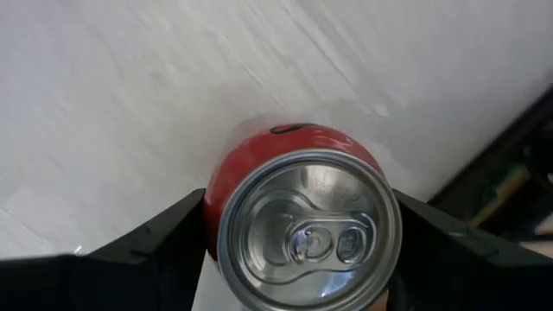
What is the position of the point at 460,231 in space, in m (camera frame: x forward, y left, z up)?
(0.069, -0.047, -0.019)

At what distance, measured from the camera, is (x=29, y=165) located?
0.183 m

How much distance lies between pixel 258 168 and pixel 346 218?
0.029 meters

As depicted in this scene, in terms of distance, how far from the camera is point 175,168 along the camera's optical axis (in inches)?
7.66

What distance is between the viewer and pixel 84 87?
0.179 m

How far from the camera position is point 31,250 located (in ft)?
0.632

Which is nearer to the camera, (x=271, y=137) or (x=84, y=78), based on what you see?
(x=271, y=137)

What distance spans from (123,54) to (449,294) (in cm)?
20.4

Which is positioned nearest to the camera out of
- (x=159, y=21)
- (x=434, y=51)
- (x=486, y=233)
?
(x=486, y=233)

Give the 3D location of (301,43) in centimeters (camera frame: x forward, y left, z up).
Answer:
(19.0, -1.9, 7.6)

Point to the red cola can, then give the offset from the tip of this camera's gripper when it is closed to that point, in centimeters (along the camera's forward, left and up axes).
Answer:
(301,215), offset (-3.1, 0.2, 0.2)

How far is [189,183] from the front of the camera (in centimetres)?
19.7

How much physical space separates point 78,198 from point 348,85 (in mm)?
205

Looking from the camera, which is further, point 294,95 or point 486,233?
point 294,95

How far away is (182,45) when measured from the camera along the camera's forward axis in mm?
181

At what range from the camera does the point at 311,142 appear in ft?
0.257

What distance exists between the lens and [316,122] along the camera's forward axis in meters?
0.201

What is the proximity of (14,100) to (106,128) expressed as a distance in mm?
57
